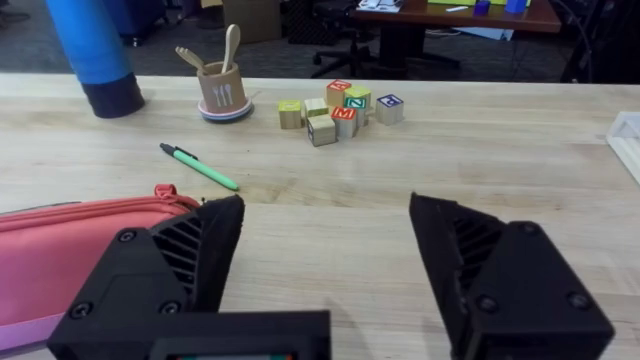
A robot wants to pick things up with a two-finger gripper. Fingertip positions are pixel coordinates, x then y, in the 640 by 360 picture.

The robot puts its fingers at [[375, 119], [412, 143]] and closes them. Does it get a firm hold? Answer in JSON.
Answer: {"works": false, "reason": "slips"}

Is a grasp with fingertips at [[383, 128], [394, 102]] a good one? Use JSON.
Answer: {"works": true}

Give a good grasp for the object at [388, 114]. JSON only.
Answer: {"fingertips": [[378, 121], [405, 114]]}

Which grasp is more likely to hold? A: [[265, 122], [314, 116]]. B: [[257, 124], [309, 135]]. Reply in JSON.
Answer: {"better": "A", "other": "slips"}

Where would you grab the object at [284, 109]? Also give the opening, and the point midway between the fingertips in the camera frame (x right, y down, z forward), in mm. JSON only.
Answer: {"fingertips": [[272, 120], [309, 119]], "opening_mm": 53, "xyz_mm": [-48, -79, 526]}

